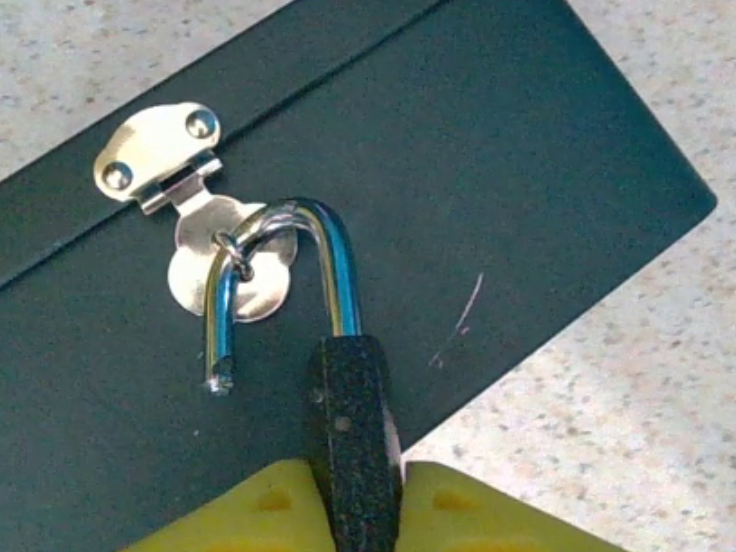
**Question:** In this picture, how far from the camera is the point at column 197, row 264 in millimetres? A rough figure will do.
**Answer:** 119 mm

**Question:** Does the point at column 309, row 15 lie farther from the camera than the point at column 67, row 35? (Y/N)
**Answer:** N

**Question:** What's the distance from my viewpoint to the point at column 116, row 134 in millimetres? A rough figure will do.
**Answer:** 117 mm

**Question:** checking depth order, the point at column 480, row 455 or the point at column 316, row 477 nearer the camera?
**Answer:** the point at column 316, row 477

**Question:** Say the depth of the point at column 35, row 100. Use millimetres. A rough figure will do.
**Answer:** 248 mm

